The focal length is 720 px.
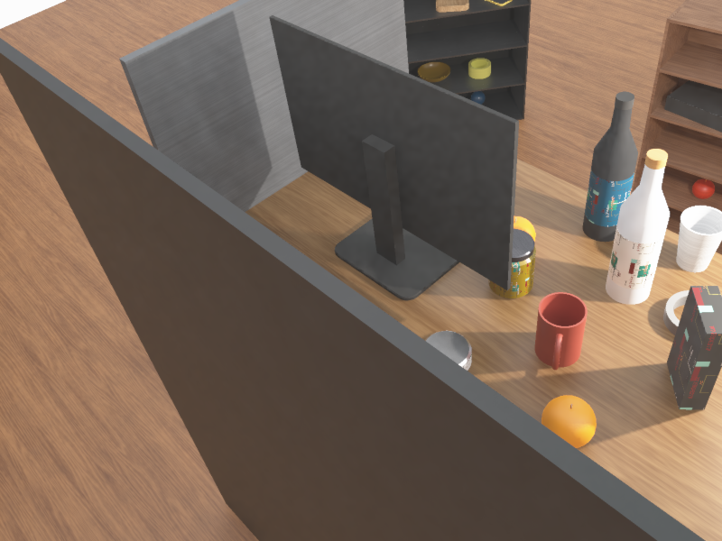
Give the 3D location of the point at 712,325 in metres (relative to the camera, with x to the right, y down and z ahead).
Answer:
(0.488, 0.077, 1.001)

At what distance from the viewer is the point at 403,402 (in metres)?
0.637

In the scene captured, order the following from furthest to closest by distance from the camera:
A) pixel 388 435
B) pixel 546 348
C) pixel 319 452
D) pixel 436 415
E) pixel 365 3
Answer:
pixel 365 3, pixel 546 348, pixel 319 452, pixel 388 435, pixel 436 415

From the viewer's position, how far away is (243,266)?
75.8 centimetres

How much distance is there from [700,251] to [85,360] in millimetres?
2078

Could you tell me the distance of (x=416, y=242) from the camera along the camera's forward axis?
1441mm

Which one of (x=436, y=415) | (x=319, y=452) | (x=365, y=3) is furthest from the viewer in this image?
(x=365, y=3)

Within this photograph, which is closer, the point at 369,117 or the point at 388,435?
the point at 388,435

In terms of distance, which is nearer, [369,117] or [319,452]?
[319,452]

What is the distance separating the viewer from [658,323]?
4.091 ft

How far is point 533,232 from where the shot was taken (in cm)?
136.4

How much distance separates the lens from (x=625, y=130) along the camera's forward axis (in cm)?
124.1

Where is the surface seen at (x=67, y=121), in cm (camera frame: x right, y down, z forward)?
(-39.5, -20.1, 96.8)

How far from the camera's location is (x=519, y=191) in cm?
152.9

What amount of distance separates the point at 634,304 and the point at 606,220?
0.571 ft

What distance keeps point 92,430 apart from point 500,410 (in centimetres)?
211.4

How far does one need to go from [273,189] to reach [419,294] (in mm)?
461

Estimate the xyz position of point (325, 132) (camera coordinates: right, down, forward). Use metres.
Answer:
(-0.068, -0.263, 1.369)

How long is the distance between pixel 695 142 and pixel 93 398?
2248 millimetres

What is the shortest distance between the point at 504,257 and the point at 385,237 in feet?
0.901

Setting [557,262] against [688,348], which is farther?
[557,262]

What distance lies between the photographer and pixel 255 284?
76.0 centimetres

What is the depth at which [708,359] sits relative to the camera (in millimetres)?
1032
